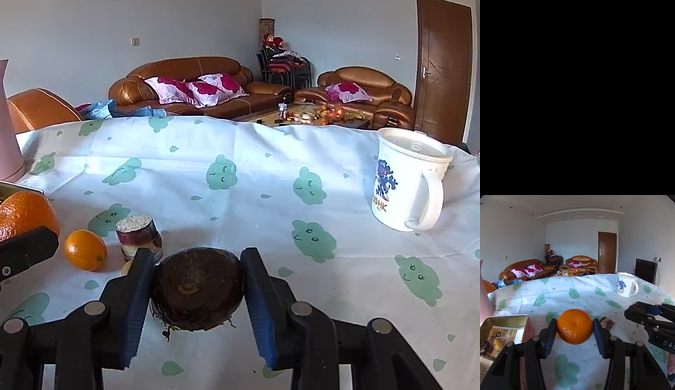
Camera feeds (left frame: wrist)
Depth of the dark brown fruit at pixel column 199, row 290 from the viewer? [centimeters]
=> 10.0 centimeters.
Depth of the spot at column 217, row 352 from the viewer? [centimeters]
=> 16.1 centimeters.
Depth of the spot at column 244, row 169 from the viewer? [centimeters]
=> 38.9 centimeters.
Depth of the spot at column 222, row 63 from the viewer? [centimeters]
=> 328.0 centimeters.
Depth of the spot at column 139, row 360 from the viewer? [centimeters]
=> 14.8 centimeters.
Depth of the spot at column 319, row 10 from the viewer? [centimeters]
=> 344.8 centimeters.
